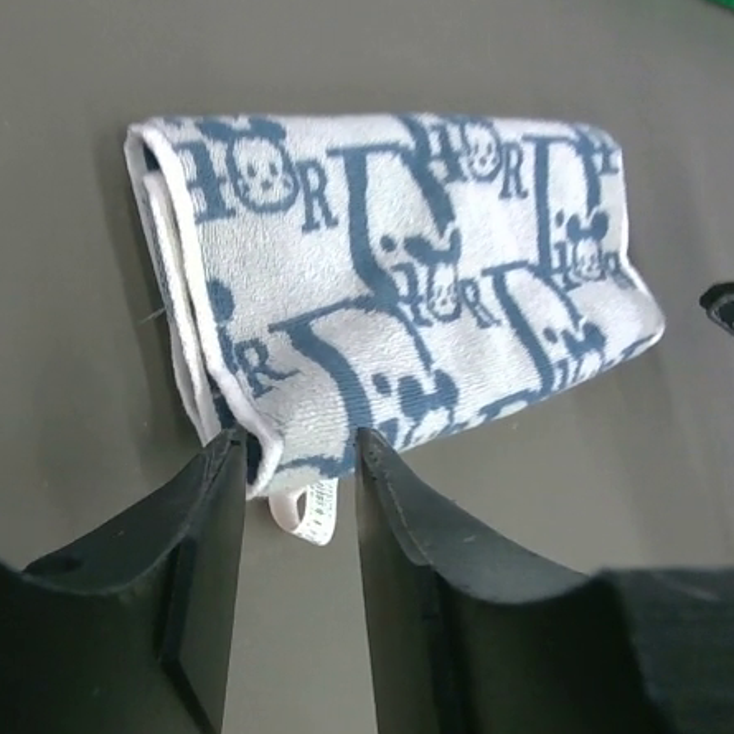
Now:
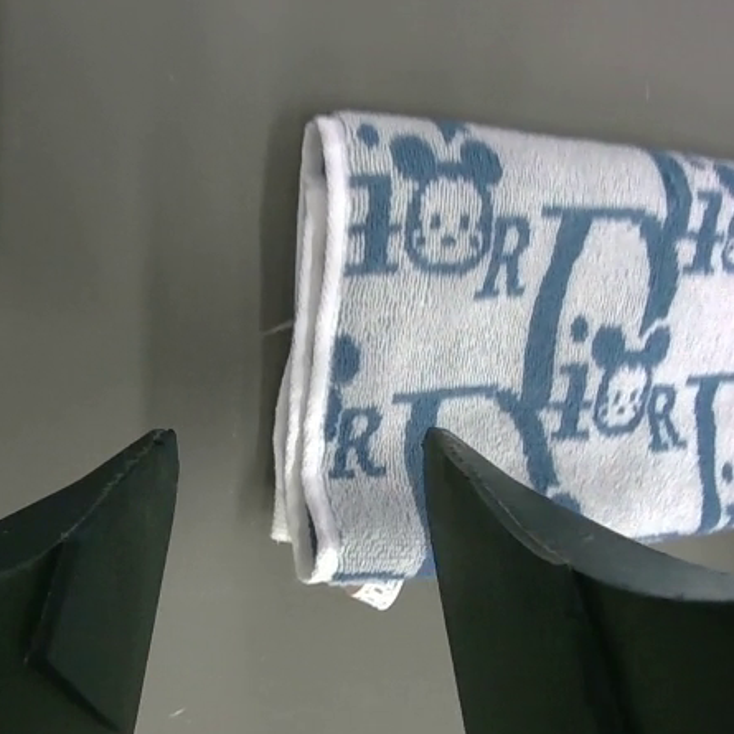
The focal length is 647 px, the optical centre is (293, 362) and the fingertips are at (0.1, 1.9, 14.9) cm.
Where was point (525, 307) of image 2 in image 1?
[342, 235]
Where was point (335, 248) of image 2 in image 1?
[181, 206]
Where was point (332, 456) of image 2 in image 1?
[246, 383]
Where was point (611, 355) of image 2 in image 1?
[425, 255]
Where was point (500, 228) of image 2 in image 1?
[301, 170]
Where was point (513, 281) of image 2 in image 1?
[327, 212]
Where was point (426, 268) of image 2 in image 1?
[257, 209]
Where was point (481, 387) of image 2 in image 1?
[336, 304]
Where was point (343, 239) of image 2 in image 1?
[185, 195]
